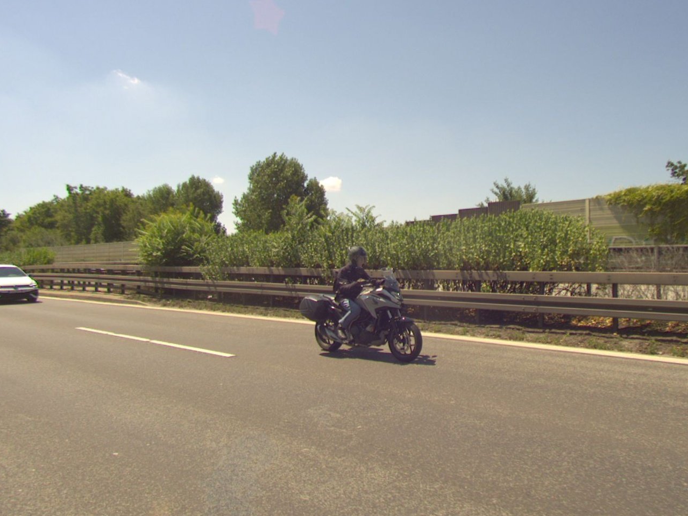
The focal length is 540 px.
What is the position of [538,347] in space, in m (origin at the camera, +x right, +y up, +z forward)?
(3.33, -1.49, 9.01)

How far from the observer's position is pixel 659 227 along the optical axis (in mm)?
25950

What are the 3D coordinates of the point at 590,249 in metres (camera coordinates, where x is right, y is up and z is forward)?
(4.80, 0.15, 10.13)

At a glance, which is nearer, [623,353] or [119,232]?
[623,353]

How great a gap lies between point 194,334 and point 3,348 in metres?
3.37

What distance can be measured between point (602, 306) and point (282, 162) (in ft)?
185

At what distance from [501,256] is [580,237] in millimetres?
1528

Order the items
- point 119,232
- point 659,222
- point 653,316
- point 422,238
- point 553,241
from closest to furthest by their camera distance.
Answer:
point 653,316 < point 553,241 < point 422,238 < point 659,222 < point 119,232

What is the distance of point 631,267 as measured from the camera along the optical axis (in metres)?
9.57

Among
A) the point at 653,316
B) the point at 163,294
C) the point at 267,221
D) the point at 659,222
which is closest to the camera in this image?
the point at 653,316

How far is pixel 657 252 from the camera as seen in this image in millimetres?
9859

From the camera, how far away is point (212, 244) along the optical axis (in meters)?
20.5

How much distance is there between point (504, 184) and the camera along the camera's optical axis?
3347cm

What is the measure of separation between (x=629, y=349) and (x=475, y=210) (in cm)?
2840

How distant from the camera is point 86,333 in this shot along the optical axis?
12.5 m

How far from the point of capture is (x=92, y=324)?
14518 mm

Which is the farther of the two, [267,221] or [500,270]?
[267,221]

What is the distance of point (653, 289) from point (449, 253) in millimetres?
3904

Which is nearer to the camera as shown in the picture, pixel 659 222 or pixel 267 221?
pixel 659 222

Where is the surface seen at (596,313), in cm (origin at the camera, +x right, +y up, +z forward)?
(420, -89, 869)

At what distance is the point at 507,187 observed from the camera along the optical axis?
110ft

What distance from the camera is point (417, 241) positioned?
38.3 feet

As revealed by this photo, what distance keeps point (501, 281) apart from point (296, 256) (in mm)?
6046
